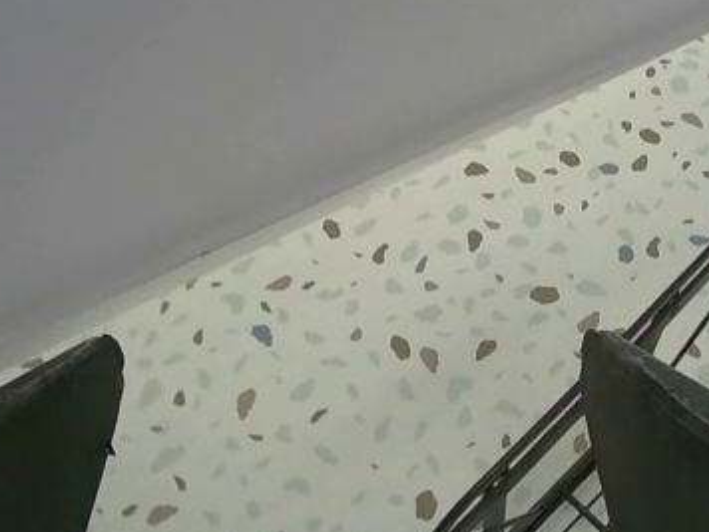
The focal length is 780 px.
Operator: Distance between point (630, 527) and point (502, 262) please
Measure in cm. A rough figure will do.
Robot: I get 48 centimeters.
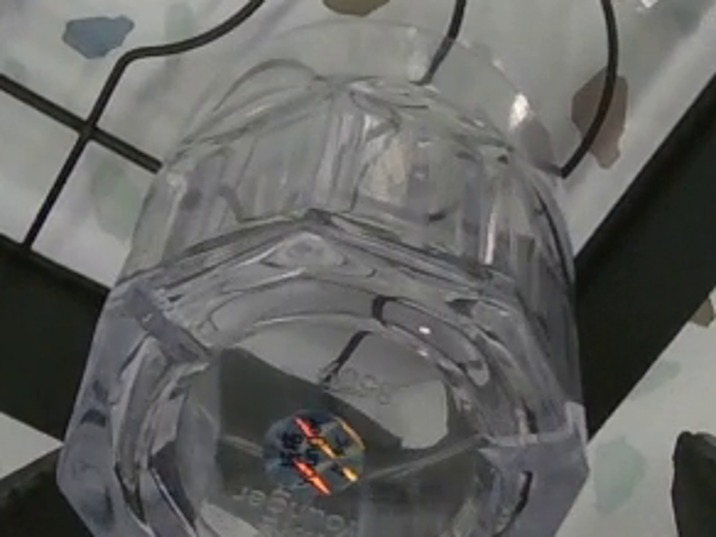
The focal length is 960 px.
Operator: Distance between point (305, 530) and point (94, 87) please
Measure in cm. A rough figure will do.
Robot: I get 12 centimeters.
